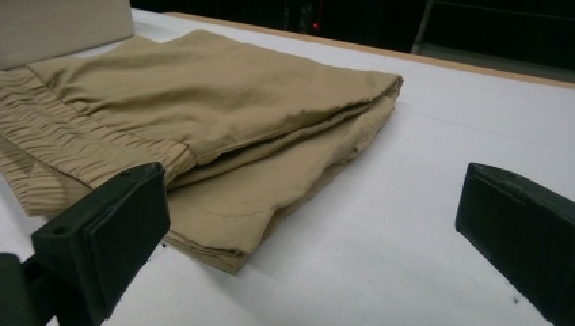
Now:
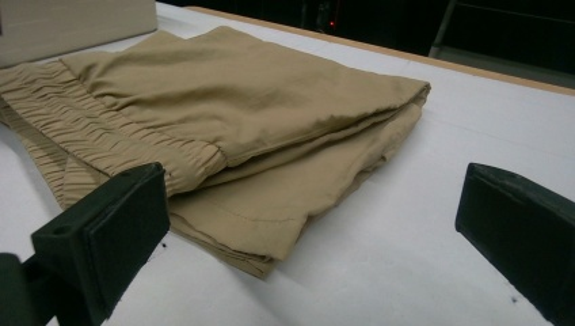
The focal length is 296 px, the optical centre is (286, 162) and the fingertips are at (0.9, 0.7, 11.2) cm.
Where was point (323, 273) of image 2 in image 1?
[295, 265]
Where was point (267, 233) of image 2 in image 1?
[236, 227]
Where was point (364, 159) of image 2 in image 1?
[334, 151]
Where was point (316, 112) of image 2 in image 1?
[289, 108]
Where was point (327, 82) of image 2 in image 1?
[302, 79]
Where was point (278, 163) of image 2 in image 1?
[251, 160]
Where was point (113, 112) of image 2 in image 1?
[83, 116]
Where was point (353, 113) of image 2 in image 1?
[324, 107]
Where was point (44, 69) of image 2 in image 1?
[10, 77]
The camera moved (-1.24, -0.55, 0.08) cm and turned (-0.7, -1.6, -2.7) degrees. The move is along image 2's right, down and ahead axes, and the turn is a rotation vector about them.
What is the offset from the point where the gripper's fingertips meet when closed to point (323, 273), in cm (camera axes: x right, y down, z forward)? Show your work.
Same point in image 1: (295, 265)
Lens distortion: small
Corrected for the turn = (295, 265) rotated by (0.7, 1.6, 2.7) degrees = (298, 262)
Shift in x = 298 - 323 = -25 px
Pixels from centre = 298 - 286 = 12 px
Depth = (focal length × move right - pixels from centre × move ahead) / shift = (296 × (-1.24) - 12 × 0.08) / (-25) = (-367.04 - 0.96) / (-25) = -368 / (-25) = 14.7 cm
Right of the camera = (x - centre x) × depth / focal length = (323 - 286) × 14.7 / 296 = 1.8 cm
Down from the camera = (y - centre y) × depth / focal length = (273 - 162) × 14.7 / 296 = 5.5 cm
Offset = (right, down, depth) - fingertips = (1.8, 5.5, 14.7) - (0.9, 0.7, 11.2) = (0.9, 4.8, 3.5) cm
Would closing now pinch that exact spot? no
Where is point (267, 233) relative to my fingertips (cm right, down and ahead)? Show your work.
Same point in image 1: (236, 227)
Lens distortion: small
Corrected for the turn = (236, 227) rotated by (0.7, 1.6, 2.7) degrees = (242, 221)
Shift in x = 242 - 267 = -25 px
Pixels from centre = 242 - 286 = -44 px
Depth = (focal length × move right - pixels from centre × move ahead) / shift = (296 × (-1.24) - (-44) × 0.08) / (-25) = (-367.04 - (-3.52)) / (-25) = -363.52 / (-25) = 14.5 cm
Right of the camera = (x - centre x) × depth / focal length = (267 - 286) × 14.5 / 296 = -0.9 cm
Down from the camera = (y - centre y) × depth / focal length = (233 - 162) × 14.5 / 296 = 3.5 cm
Offset = (right, down, depth) - fingertips = (-0.9, 3.5, 14.5) - (0.9, 0.7, 11.2) = (-1.8, 2.8, 3.3) cm
Would closing now pinch that exact spot? no
